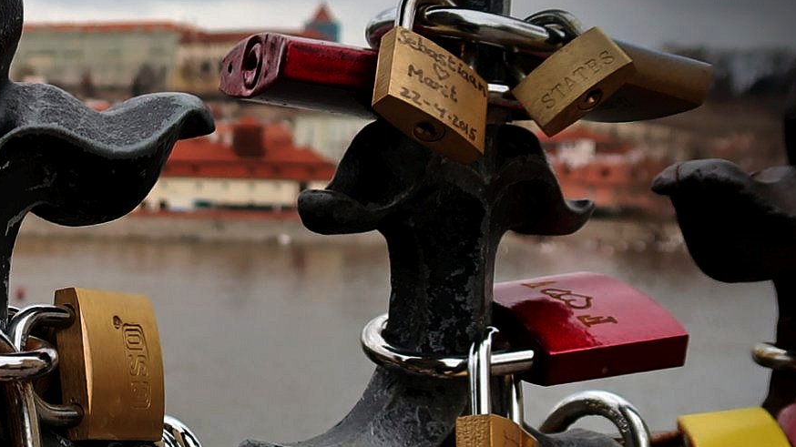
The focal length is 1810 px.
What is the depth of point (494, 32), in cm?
49.7
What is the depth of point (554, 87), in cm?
49.1
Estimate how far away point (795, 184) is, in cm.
57.7
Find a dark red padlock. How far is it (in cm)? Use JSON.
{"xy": [586, 328], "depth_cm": 51.4}
